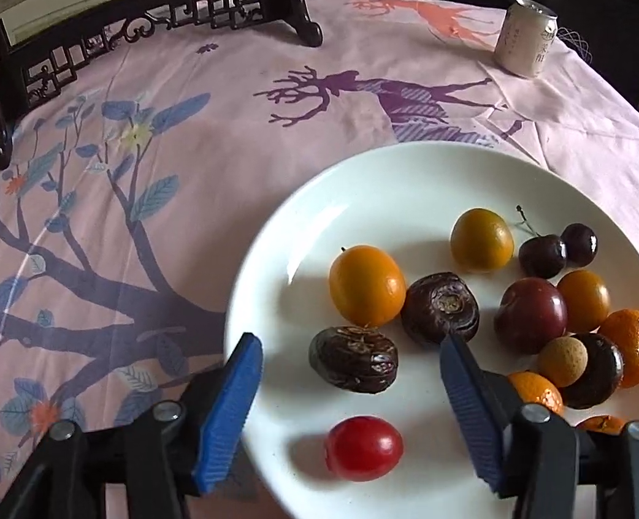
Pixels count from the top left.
camera-to-drink can @ x=526, y=35 distance (centimetres): 32.1
camera-to-red cherry tomato @ x=362, y=448 distance (centimetres): 13.3
camera-to-white plate @ x=379, y=196 distance (centimetres): 22.3
camera-to-pixel x=493, y=221 distance (centimetres): 18.8
